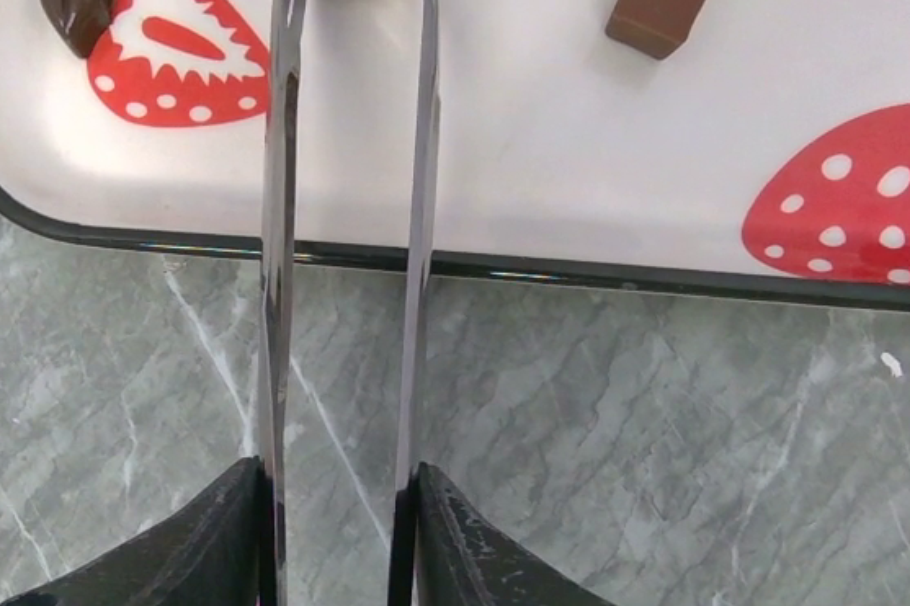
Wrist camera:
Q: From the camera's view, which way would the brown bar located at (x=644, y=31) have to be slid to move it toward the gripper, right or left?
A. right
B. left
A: B
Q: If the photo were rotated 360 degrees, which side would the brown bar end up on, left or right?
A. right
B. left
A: A
